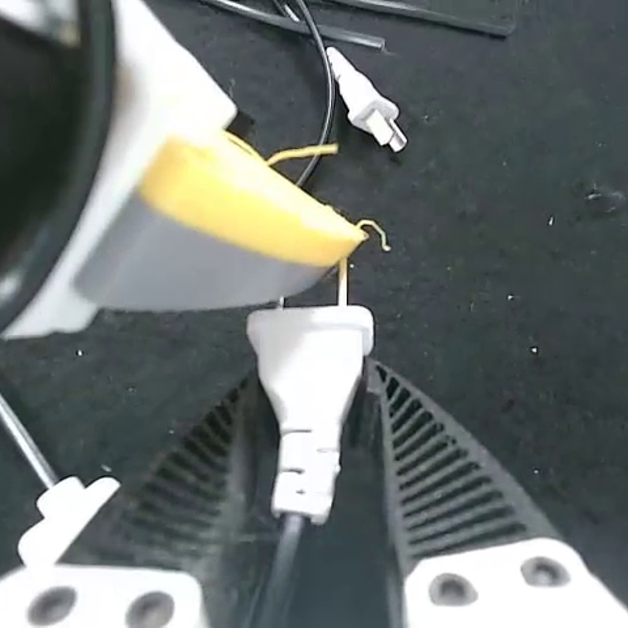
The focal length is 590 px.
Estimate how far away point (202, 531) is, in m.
0.084
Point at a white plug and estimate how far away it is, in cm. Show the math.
Location: (373, 114)
Edge pixels: (332, 74), (406, 145)
Span in the image = √((406 − 332)² + (145 − 74)²) = 103 px
Physical span ≈ 4.3 cm
Depth = focal length × physical span / span in the image = 590 × 4.3 / 103 = 24.6 cm
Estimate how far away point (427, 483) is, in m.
0.093
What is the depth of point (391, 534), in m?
0.085
